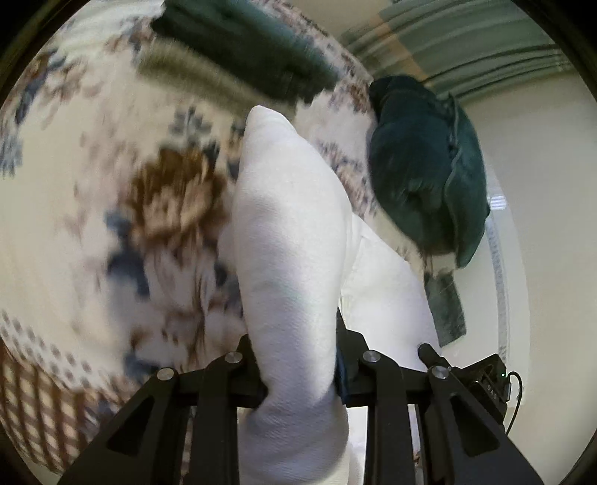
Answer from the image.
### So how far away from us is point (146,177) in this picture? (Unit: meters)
Estimated at 0.212m.

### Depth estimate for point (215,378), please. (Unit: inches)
I'd say 2.6in.

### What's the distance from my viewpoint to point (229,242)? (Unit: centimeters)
Somewhere near 27.7cm.

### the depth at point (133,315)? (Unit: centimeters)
The camera is 17.7cm from point (133,315).

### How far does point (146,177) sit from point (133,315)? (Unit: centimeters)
roughly 15.7cm

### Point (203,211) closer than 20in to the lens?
Yes.

